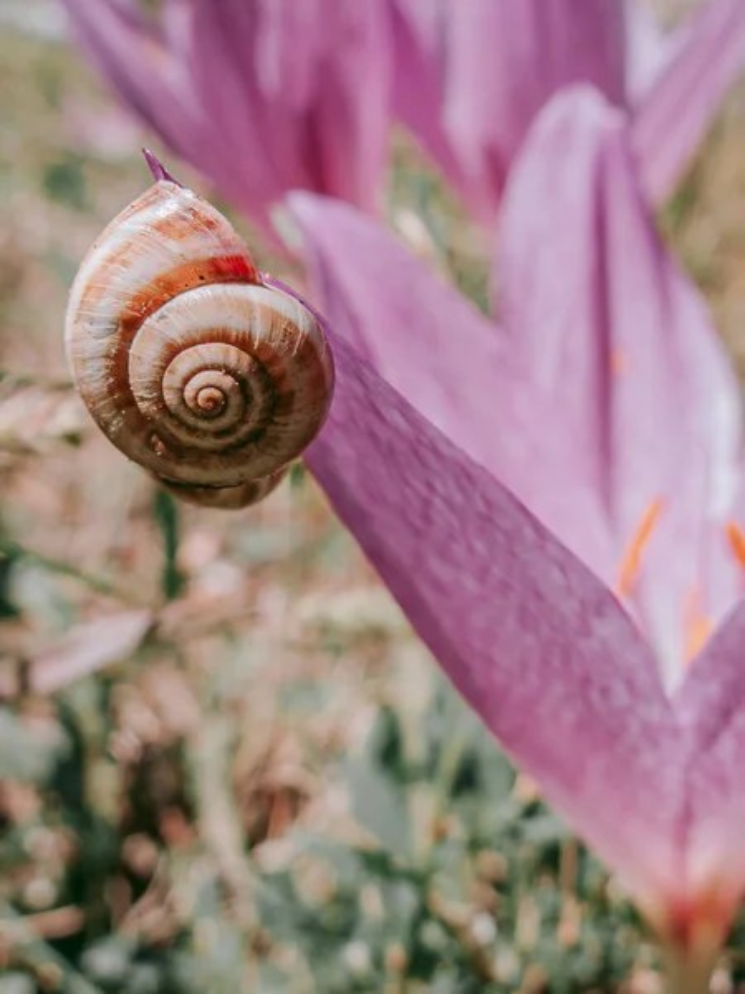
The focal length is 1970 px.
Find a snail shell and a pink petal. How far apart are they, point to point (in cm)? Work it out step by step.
Snail shell: pixel (194, 350), depth: about 10.4 cm
Pink petal: pixel (512, 623), depth: about 11.5 cm
Offset across the image: about 2.3 cm
Depth offset = 11.5 - 10.4 = 1.1 cm
Distance = sqrt(offset across the image^2 + depth offset^2) = sqrt(2.3^2 + 1.1^2) = 2.5 cm
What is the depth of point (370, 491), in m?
0.11
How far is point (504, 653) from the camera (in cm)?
11.6
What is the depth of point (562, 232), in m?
0.15
